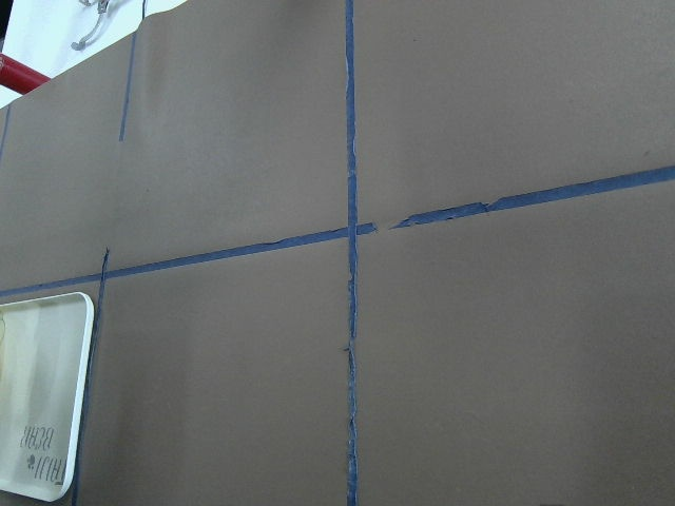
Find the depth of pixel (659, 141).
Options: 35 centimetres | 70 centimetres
35 centimetres
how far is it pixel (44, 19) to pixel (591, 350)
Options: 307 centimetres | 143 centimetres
143 centimetres
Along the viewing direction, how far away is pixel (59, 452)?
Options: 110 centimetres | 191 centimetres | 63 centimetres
63 centimetres
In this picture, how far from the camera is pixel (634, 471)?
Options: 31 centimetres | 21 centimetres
31 centimetres
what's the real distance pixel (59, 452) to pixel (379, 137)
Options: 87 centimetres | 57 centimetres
57 centimetres
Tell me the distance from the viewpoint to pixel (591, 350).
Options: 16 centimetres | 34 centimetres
34 centimetres
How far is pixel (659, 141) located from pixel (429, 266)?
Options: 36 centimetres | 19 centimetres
19 centimetres
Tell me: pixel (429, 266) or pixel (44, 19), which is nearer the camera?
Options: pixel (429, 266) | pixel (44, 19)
pixel (429, 266)
